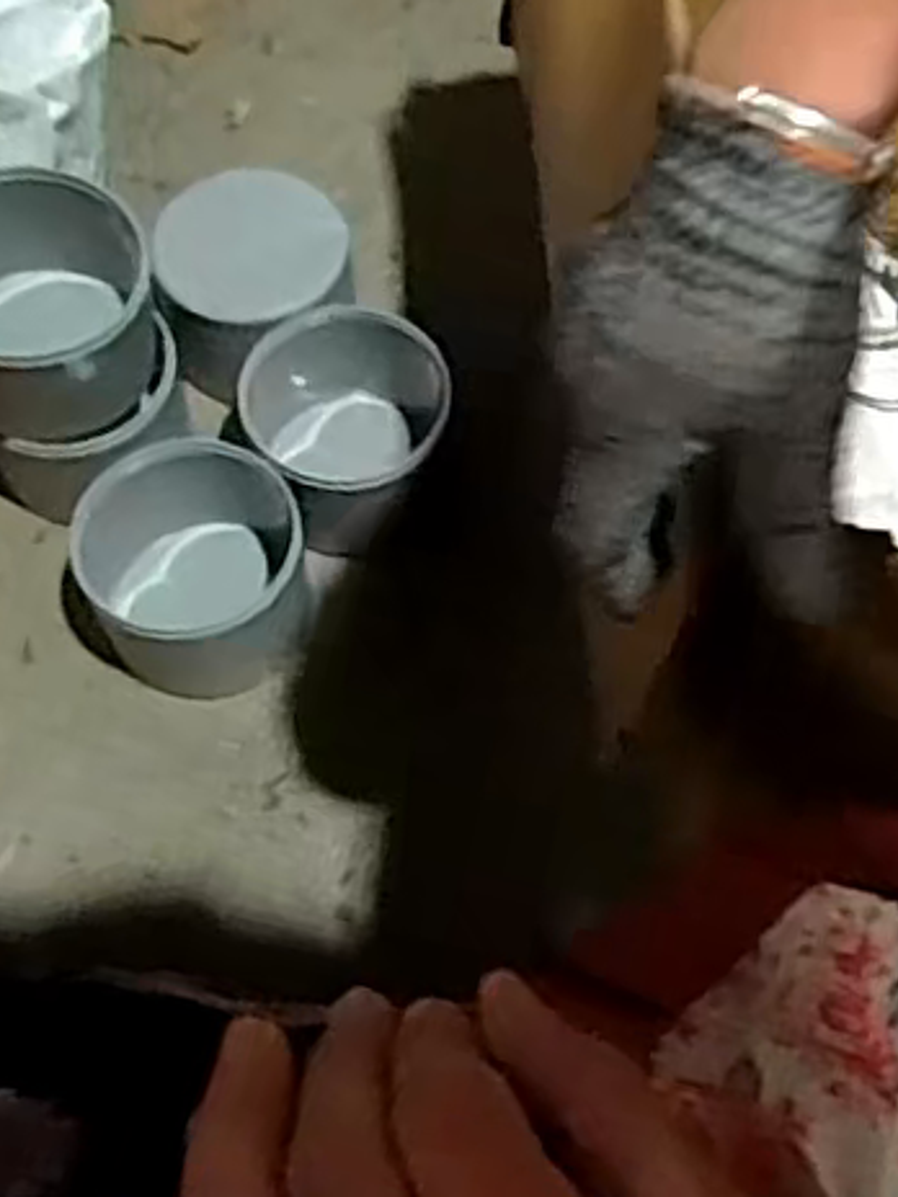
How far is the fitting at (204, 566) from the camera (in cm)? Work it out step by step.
Edges: (189, 436), (189, 698)
Real size ≈ 13.2 cm
Size in the image = 698 − 436 = 262 px
Focal length ≈ 1500 px
Depth = focal length × real size / size in the image = 1500 × 13.2 / 262 = 75.6 cm
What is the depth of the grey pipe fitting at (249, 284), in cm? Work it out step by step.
Edges: (228, 169), (228, 404)
Real size ≈ 13.2 cm
Size in the image = 404 − 169 = 235 px
Depth = focal length × real size / size in the image = 1500 × 13.2 / 235 = 84.3 cm
